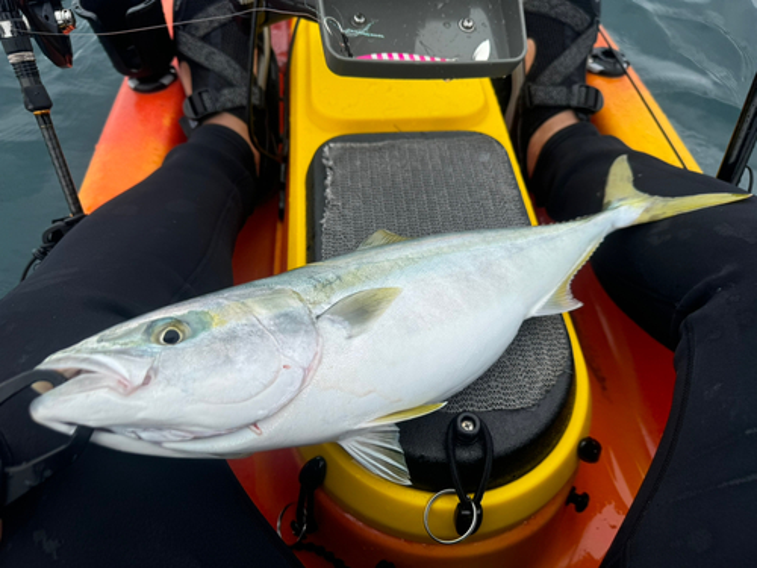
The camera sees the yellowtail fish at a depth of 509 millimetres.
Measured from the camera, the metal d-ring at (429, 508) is 554 millimetres away.
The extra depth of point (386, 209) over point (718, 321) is 171 millimetres.
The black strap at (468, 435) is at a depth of 550 millimetres.
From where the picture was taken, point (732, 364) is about 547 millimetres away.
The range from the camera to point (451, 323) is 550 millimetres.
